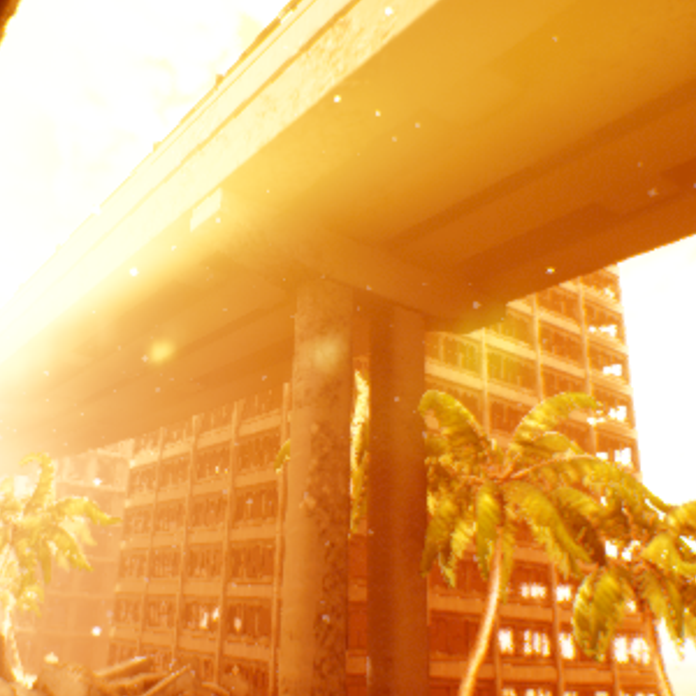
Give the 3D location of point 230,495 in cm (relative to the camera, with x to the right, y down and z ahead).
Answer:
(-699, 860, 4249)

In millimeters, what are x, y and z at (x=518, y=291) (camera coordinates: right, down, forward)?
(5453, -1866, 25994)

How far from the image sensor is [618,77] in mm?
16284

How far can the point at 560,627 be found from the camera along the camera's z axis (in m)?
43.2

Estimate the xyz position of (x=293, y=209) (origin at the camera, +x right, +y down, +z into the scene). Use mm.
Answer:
(-1684, -3938, 21333)

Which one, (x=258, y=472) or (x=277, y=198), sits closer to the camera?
(x=277, y=198)

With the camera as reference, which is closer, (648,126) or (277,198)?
(648,126)

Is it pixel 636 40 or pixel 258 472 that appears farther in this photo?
pixel 258 472

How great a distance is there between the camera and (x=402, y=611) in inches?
807

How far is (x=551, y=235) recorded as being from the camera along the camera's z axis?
23.5 metres

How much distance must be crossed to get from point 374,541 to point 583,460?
6.25 meters

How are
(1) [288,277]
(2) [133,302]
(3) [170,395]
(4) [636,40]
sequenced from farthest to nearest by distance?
(3) [170,395] > (2) [133,302] > (1) [288,277] > (4) [636,40]

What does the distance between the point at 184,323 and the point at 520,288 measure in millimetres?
12601

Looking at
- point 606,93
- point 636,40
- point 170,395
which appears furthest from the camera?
point 170,395

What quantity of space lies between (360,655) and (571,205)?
22.3 m

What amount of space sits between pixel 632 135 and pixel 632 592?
35.6 feet

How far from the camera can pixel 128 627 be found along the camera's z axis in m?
48.7

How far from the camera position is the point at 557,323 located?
50676 mm

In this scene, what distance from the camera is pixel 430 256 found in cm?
2365

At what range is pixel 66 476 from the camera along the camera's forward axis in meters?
62.3

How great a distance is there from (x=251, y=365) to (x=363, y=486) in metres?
10.5

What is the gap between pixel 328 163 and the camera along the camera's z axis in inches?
744

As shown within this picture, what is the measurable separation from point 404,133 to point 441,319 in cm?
697
